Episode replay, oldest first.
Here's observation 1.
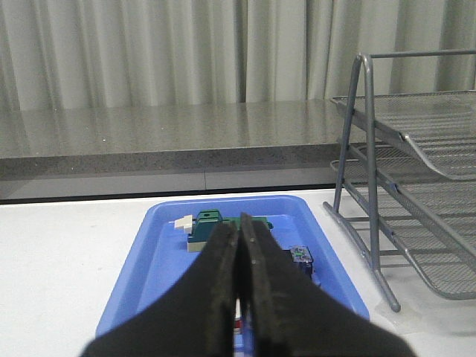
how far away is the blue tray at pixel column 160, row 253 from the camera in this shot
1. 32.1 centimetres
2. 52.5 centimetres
2.
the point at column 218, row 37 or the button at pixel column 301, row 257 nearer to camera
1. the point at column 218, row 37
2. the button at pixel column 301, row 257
2.
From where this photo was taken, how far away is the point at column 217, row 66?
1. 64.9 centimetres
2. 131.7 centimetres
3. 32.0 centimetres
2.
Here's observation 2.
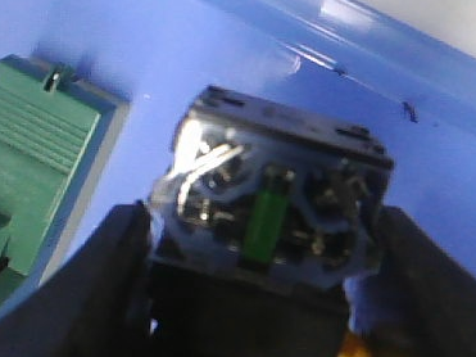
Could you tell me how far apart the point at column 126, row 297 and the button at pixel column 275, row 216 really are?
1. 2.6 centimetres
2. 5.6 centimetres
1.
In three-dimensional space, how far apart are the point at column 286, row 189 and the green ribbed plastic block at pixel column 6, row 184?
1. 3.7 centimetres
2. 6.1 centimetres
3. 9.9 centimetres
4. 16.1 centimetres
4.
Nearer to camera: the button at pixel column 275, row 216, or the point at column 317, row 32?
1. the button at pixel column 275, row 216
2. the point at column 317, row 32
1.
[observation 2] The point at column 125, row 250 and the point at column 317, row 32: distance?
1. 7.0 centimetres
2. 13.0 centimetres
2.
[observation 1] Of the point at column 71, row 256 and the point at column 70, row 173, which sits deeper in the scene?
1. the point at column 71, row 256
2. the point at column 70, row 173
2.
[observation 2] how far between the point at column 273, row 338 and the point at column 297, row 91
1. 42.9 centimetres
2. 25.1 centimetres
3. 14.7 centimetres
3.
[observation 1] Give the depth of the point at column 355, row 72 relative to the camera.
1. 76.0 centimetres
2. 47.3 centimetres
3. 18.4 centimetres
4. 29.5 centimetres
2.
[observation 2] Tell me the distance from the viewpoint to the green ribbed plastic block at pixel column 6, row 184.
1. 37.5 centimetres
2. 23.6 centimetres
2.
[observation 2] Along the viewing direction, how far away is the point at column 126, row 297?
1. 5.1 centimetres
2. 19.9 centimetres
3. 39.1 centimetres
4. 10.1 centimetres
4.
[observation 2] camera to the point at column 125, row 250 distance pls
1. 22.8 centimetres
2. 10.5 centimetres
2.
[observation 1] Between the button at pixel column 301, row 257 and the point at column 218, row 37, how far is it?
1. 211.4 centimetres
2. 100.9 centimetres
2.
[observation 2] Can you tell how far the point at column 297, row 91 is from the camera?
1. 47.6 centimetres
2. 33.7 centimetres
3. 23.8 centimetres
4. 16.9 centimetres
3.
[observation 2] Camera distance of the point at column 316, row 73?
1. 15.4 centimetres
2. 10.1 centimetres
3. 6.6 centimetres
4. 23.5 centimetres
4.
